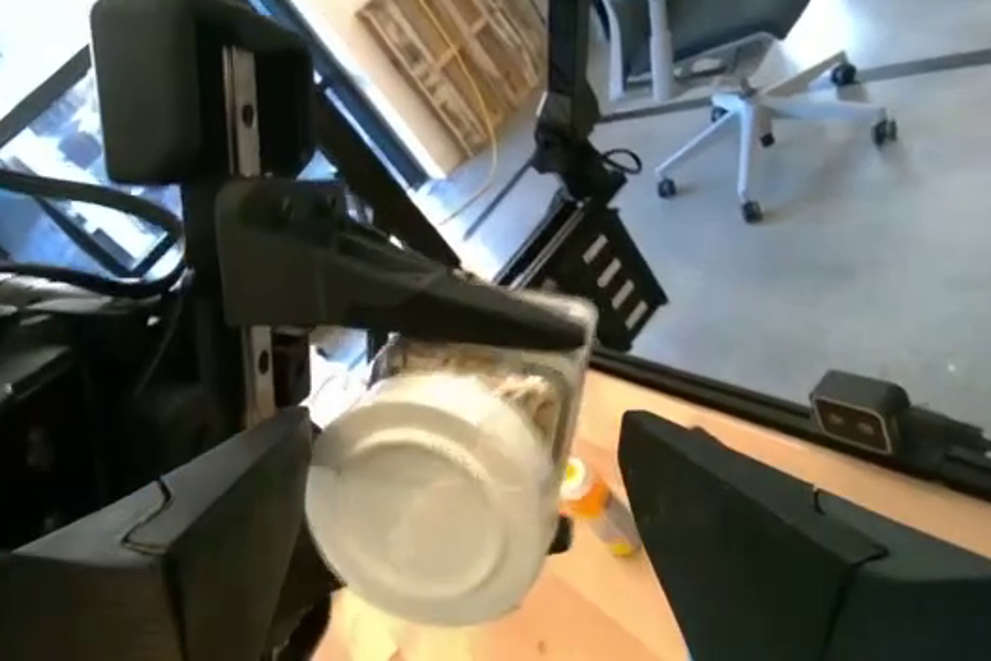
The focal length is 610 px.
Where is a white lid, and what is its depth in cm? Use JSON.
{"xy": [428, 500], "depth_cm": 10.8}
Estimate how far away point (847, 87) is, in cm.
194.9
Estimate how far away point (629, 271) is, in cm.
84.7
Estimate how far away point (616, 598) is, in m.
0.46
